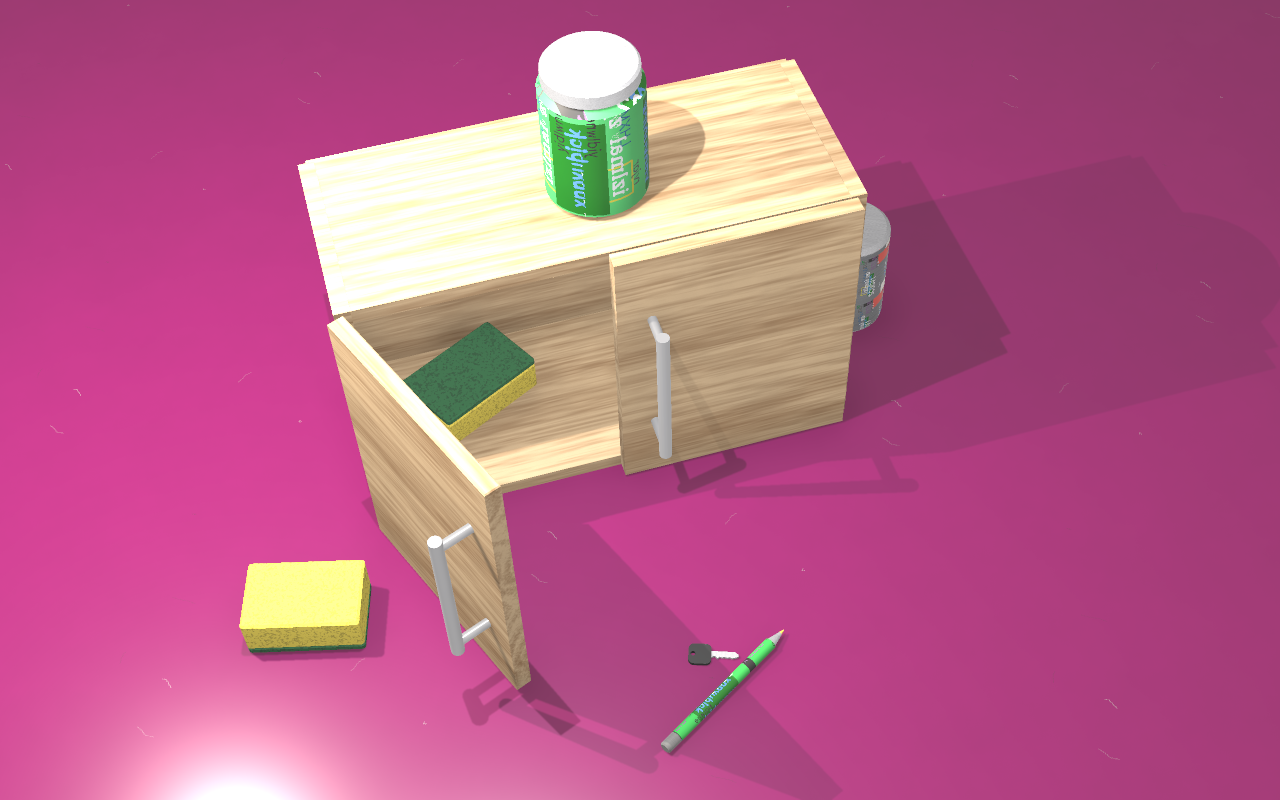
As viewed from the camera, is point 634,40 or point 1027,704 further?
point 634,40

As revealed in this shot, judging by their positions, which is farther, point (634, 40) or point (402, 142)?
point (634, 40)

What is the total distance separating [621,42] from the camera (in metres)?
1.240

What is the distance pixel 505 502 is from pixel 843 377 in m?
0.316

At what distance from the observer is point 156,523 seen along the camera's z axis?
145.8 centimetres

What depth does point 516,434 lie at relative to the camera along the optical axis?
4.899 feet

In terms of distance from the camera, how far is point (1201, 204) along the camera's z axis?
1671 millimetres

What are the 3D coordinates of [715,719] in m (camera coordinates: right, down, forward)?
(0.060, 0.254, 1.323)

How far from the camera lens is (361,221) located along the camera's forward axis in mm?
1305

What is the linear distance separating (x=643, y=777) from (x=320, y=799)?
0.250m

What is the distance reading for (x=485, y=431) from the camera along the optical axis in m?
1.496

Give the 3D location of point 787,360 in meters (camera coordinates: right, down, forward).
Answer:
(0.125, -0.034, 1.416)

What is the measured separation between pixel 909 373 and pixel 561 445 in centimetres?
33.1

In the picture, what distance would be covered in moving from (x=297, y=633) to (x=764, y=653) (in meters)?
0.379

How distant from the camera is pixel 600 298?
157.0cm

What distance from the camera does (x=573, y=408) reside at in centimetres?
151.0

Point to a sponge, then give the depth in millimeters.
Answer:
[474,379], 1488 millimeters
